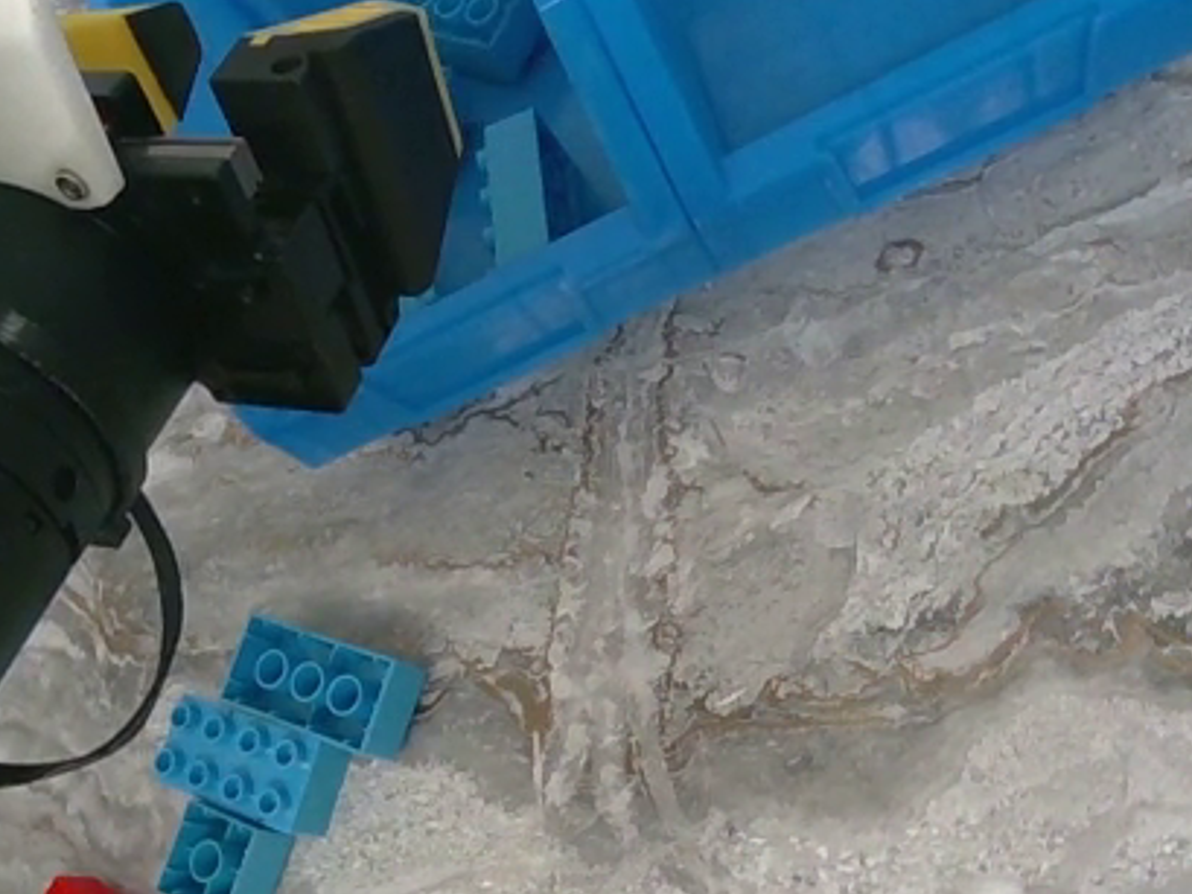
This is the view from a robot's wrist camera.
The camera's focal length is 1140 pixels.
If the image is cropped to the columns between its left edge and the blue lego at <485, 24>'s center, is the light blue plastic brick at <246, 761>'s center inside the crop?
yes

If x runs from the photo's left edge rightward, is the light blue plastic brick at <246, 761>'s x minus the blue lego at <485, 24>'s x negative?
yes

